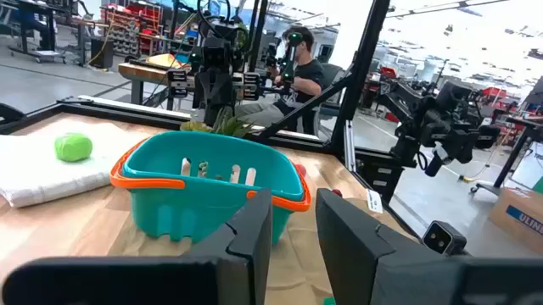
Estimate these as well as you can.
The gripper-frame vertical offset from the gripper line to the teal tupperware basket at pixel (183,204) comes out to 99 millimetres down.
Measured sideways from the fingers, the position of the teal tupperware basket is 109 millimetres to the left.
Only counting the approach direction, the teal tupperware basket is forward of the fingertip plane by 169 millimetres.
